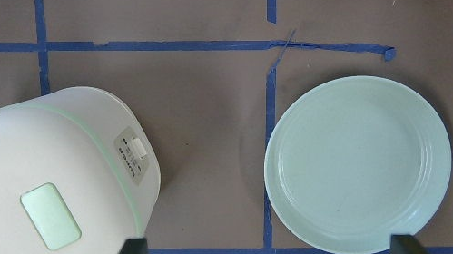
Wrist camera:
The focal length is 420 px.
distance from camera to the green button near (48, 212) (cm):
28.2
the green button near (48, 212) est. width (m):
0.026
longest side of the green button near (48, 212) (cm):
4.4
